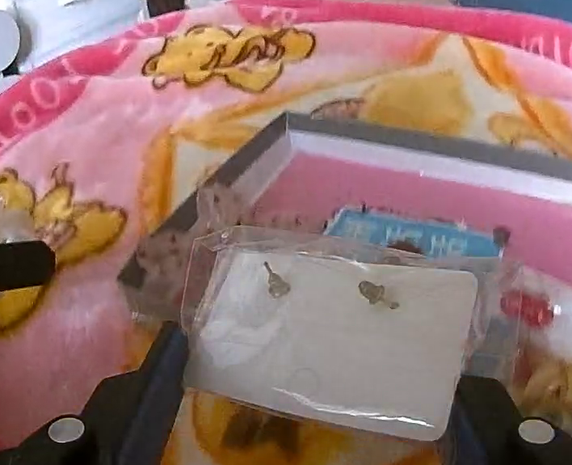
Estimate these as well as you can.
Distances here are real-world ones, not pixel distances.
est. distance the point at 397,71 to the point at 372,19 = 15.2 cm
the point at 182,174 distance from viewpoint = 43.3 cm
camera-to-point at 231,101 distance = 53.8 cm
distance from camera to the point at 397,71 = 56.4 cm
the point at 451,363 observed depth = 9.7 cm
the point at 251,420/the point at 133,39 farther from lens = The point at 133,39
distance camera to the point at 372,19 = 66.3 cm
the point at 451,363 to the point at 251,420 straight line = 17.2 cm
